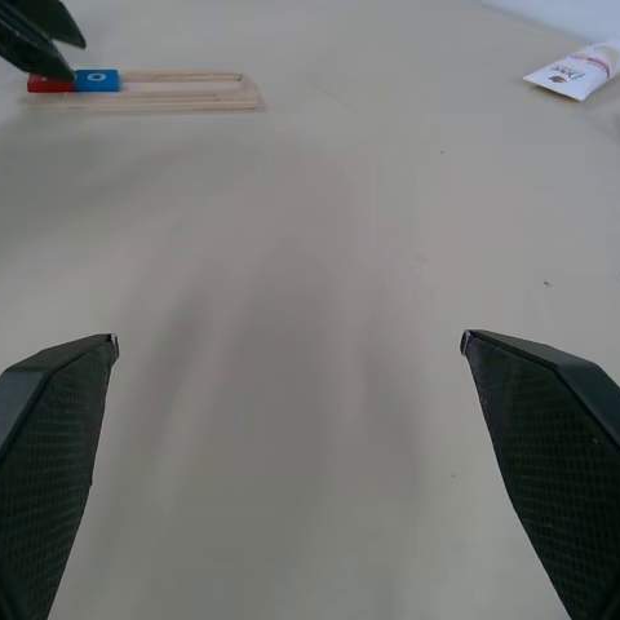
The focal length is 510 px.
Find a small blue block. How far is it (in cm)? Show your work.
Position in the image: (89, 80)
Endpoints: (75, 80), (119, 80)
Span in the image = 119 - 75 = 44 px
Real span ≈ 3.1 cm
Distance from the camera = focal length × real span / span in the image = 510 × 3.1 / 44 = 35.9 cm
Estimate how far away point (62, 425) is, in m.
0.075
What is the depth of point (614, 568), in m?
0.061
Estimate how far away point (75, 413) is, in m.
0.080
